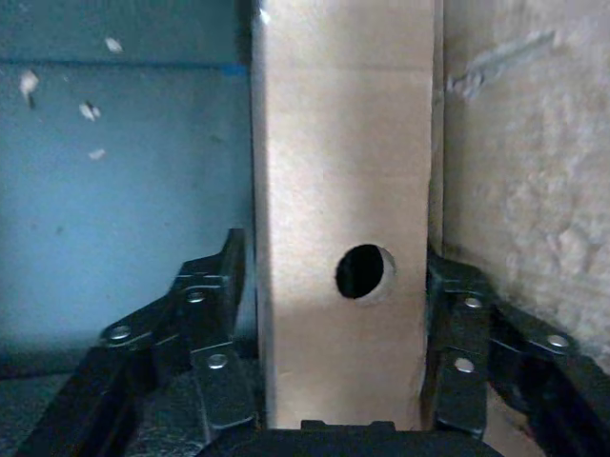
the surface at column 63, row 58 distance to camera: 0.215 m.
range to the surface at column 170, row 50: 0.225 m.
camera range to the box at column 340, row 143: 0.117 m.
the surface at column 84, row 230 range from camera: 0.241 m.
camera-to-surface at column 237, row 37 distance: 0.231 m.
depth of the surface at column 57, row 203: 0.236 m.
